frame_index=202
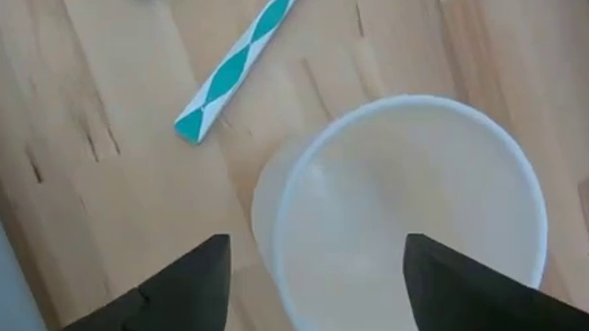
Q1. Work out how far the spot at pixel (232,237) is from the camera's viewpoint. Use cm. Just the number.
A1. 21.8

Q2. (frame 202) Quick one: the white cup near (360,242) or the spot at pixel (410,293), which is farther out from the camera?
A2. white cup near (360,242)

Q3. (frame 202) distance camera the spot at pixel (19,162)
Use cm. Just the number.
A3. 19.4

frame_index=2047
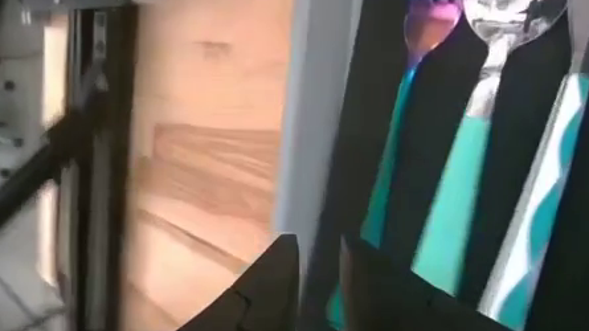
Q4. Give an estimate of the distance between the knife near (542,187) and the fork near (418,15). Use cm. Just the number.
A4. 8.5

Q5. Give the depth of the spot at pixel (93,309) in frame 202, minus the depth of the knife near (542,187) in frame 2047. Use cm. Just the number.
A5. 5.0

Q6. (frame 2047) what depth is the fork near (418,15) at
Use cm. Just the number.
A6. 18.5

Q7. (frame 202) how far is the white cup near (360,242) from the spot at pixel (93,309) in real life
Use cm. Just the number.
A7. 13.8

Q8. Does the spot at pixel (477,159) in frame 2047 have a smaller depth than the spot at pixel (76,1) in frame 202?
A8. yes

